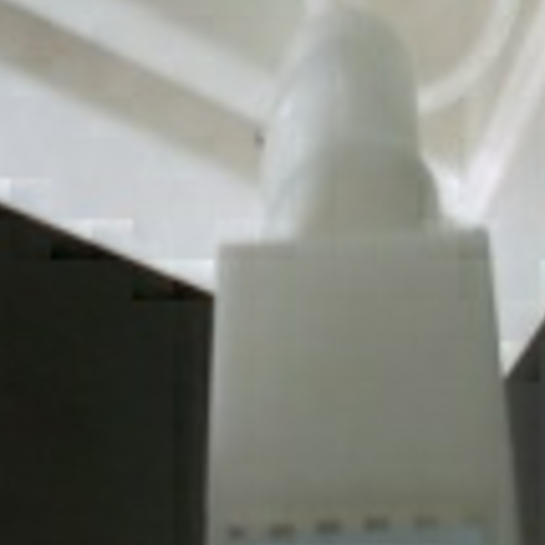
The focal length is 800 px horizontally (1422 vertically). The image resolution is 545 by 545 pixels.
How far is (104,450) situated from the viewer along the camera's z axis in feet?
0.734

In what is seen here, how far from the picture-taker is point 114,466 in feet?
0.743

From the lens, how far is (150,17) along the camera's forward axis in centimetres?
12.3

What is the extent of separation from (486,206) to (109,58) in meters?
0.067

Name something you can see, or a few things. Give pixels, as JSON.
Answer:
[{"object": "held leg", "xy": [359, 455]}]

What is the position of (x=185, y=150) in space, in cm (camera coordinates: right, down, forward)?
(-1.5, -1.2, 13.8)

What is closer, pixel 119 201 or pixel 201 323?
pixel 119 201

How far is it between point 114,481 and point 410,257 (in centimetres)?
16.6

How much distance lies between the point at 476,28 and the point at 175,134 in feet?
0.166

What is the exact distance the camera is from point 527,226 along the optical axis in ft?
0.474

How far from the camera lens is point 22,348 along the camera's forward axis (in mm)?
206

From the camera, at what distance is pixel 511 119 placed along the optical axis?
133 millimetres

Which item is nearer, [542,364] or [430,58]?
[430,58]

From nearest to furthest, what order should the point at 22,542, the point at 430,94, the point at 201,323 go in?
1. the point at 430,94
2. the point at 201,323
3. the point at 22,542

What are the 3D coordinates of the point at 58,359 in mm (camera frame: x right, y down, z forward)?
(-54, 12, 207)

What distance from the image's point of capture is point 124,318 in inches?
7.84

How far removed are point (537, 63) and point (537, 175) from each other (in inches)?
0.61

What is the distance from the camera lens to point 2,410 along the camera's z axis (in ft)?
0.713
